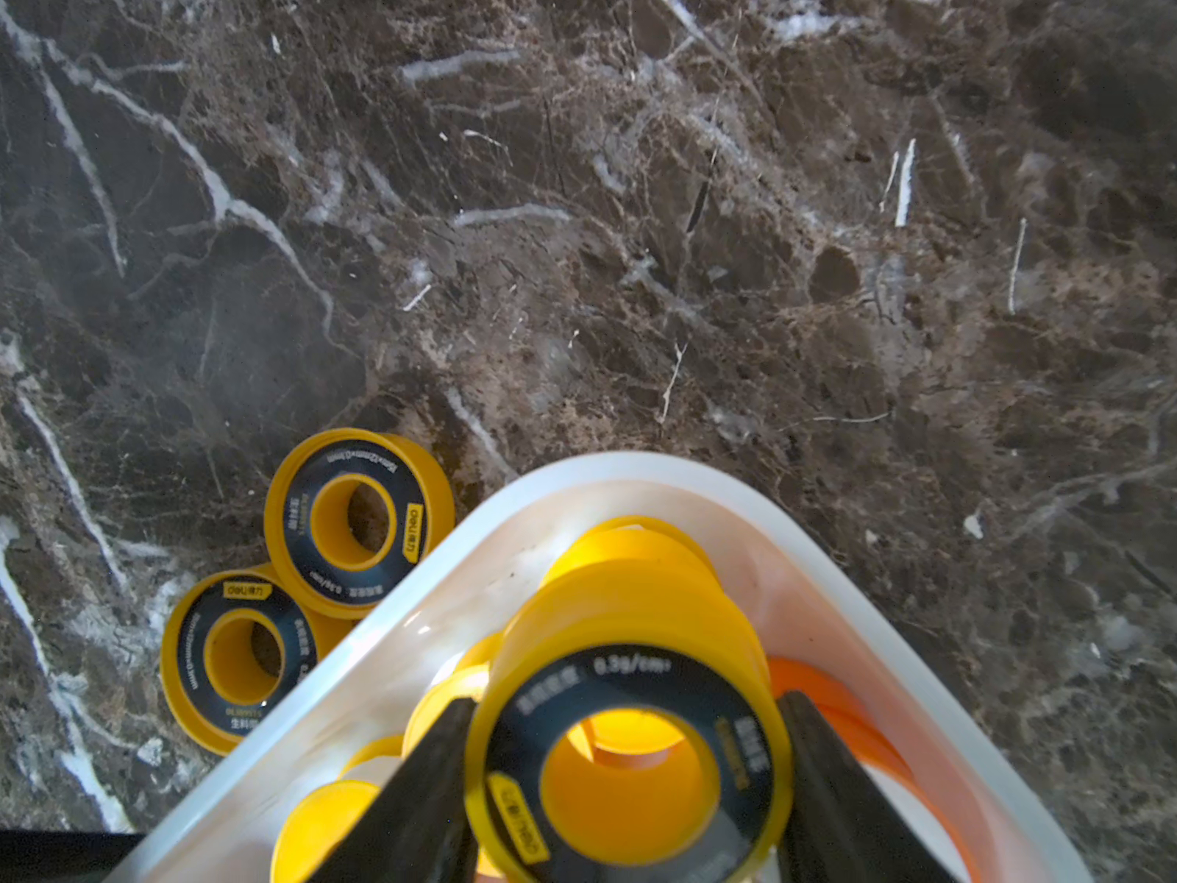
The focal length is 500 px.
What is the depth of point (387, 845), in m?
0.06
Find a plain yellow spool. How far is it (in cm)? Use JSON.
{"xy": [318, 829], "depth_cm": 13.3}
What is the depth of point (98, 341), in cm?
18.5
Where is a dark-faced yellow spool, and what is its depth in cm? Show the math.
Location: (632, 636)
Edge pixels: (482, 701), (772, 701)
Size in pixels = 772 - 482 = 290 px
Actual size ≈ 4.5 cm
Distance = focal length × actual size / size in pixels = 500 × 4.5 / 290 = 7.8 cm
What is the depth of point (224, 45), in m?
0.18
